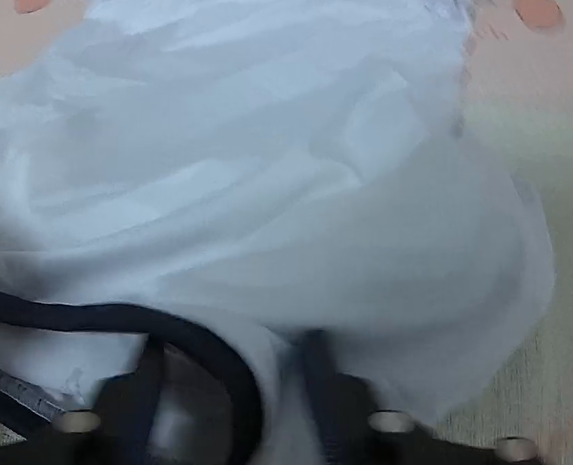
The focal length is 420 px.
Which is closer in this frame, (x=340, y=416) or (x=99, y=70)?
(x=340, y=416)

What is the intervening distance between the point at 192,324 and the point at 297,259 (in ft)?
0.133

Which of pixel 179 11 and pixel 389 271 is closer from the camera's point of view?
pixel 389 271

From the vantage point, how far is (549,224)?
19.4cm

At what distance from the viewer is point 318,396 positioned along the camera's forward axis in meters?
0.090

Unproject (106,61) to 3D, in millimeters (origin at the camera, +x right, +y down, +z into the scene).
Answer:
(-134, -132, 284)

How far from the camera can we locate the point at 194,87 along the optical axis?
0.259 metres

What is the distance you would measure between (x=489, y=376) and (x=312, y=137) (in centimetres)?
13.8

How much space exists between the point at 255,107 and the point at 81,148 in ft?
0.336

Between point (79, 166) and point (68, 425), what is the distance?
0.475ft

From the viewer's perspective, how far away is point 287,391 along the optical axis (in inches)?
4.21

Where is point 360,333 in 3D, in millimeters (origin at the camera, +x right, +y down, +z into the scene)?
(22, 29, 119)

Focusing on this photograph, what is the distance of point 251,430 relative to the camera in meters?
0.100

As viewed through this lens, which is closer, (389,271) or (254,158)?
(389,271)

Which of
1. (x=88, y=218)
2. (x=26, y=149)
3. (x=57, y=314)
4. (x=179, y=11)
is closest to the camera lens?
(x=57, y=314)

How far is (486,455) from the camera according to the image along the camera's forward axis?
7.2 centimetres

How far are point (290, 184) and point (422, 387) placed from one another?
90 mm

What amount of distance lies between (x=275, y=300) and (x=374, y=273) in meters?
0.031

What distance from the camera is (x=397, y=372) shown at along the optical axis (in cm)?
12.3

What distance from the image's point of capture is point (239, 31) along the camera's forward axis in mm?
313

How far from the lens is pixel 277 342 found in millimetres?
115

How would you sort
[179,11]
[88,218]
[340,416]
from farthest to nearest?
1. [179,11]
2. [88,218]
3. [340,416]

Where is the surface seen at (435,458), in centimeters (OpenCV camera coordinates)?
(2.9, 4.2, 6.8)
